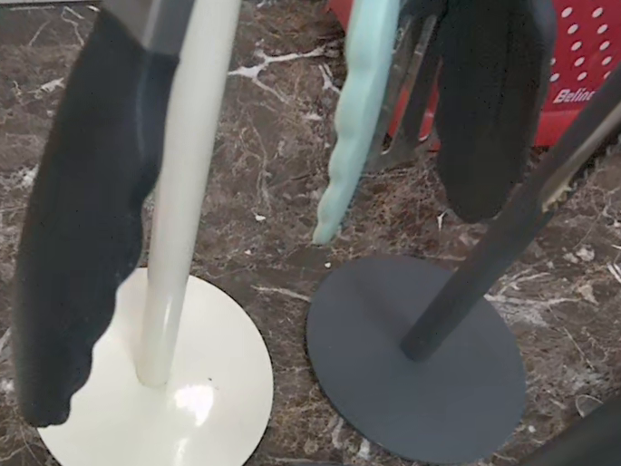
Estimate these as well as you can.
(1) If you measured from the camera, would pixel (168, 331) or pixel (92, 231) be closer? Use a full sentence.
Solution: The nearer to the camera, of pixel (168, 331) and pixel (92, 231), is pixel (92, 231).
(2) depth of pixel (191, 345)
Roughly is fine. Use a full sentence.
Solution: The distance from the camera to pixel (191, 345) is 35 centimetres.
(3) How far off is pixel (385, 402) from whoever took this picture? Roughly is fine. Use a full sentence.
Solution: The depth of pixel (385, 402) is 36 centimetres.
